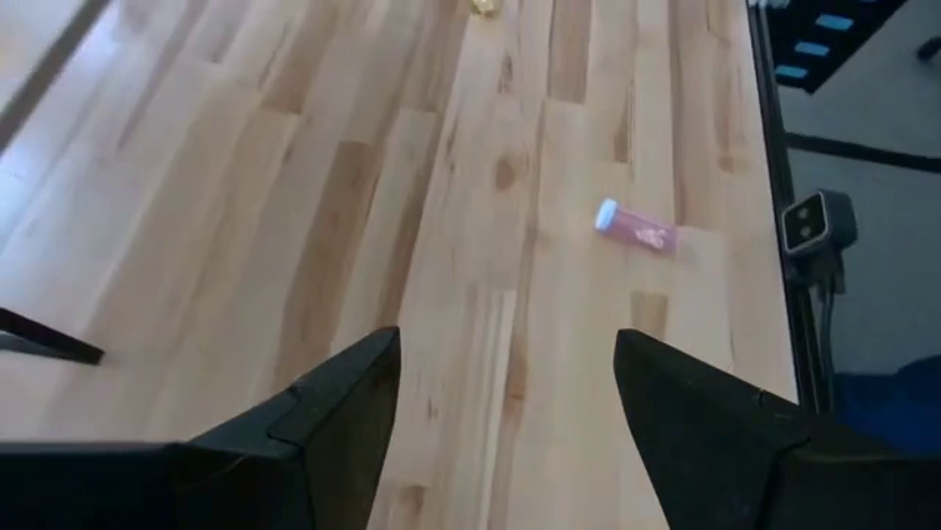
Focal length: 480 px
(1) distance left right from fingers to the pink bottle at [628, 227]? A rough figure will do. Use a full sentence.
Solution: The side offset from the fingertips to the pink bottle at [628, 227] works out to 12 cm to the right.
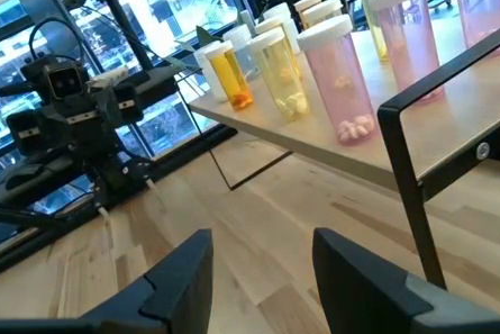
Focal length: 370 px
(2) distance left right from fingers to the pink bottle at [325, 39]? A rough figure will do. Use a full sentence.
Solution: The side offset from the fingertips to the pink bottle at [325, 39] works out to 4 cm to the right.
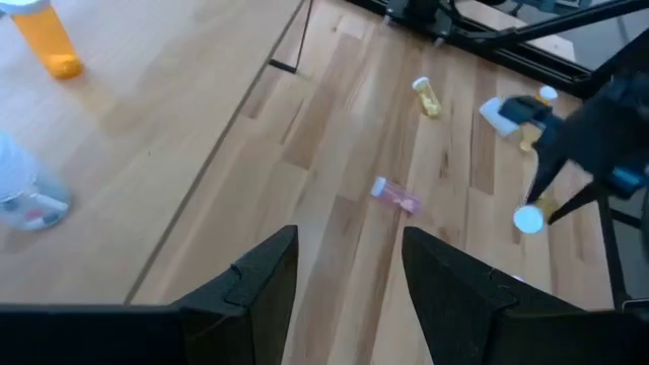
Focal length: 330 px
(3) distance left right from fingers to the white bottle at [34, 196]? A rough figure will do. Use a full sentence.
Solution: The side offset from the fingertips to the white bottle at [34, 196] works out to 17 cm to the left.
